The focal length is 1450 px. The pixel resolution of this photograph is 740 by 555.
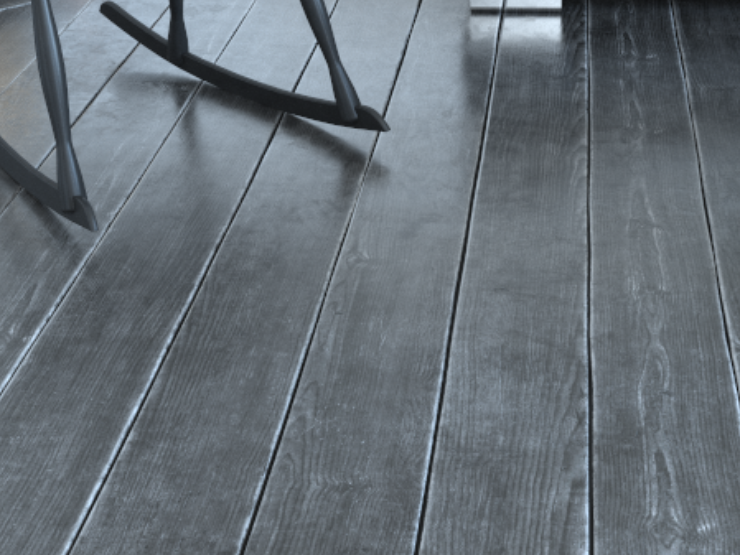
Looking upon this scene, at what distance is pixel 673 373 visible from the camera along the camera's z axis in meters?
1.72

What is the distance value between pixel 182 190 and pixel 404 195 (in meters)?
0.34

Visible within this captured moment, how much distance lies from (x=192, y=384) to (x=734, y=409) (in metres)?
0.64

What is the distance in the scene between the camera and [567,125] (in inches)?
94.1

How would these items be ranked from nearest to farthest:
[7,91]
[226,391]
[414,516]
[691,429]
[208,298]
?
[414,516]
[691,429]
[226,391]
[208,298]
[7,91]

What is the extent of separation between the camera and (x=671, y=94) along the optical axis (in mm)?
2491

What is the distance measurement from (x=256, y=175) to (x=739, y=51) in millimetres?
985

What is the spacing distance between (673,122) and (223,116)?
0.76 m

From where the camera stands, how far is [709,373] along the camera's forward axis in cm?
171

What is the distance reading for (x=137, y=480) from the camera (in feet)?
5.25

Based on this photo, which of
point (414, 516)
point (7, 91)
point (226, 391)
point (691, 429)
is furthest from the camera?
point (7, 91)

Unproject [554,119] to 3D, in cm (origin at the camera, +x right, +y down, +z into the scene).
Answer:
(31, -27, 242)

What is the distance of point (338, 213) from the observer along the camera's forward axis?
2.15m

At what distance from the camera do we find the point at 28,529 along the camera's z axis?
1.54 metres

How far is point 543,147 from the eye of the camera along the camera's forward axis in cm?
232

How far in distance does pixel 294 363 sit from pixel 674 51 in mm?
1229

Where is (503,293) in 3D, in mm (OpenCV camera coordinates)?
(177, 21, 1907)

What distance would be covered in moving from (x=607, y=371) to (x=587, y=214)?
0.47 m

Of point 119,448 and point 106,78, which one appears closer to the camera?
point 119,448

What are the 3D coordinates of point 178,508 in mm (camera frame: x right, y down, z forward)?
(-198, 240, 1552)

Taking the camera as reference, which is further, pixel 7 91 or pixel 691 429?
pixel 7 91

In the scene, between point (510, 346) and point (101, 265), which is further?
point (101, 265)

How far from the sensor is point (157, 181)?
2275 millimetres
